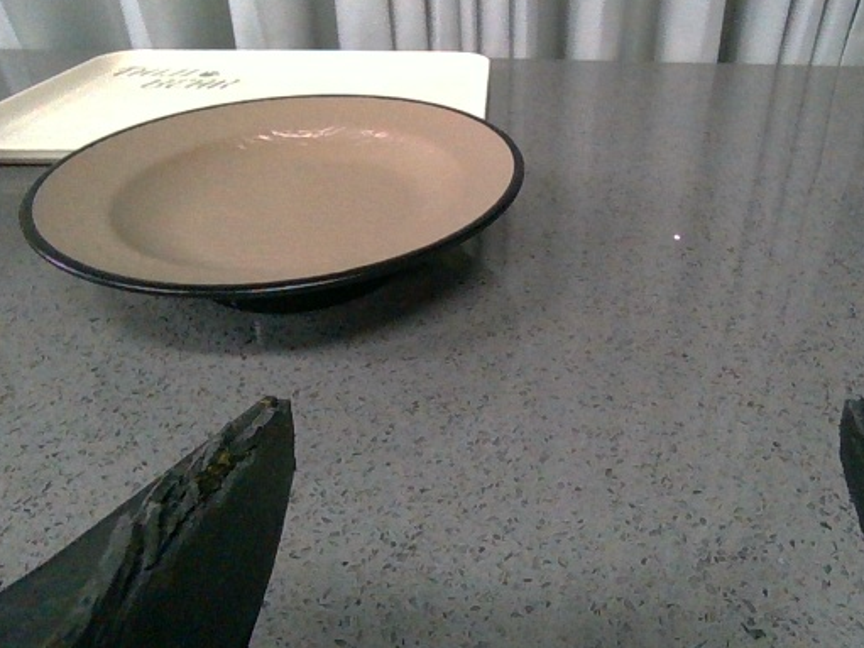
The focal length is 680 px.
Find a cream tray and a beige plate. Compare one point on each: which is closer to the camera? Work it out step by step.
Cream tray: at (75, 107), depth ≈ 54.4 cm
Beige plate: at (261, 200), depth ≈ 35.5 cm
Comparison: 35.5 < 54.4
Closer: beige plate
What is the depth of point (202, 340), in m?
0.278
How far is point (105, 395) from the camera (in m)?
0.249
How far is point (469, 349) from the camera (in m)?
0.277
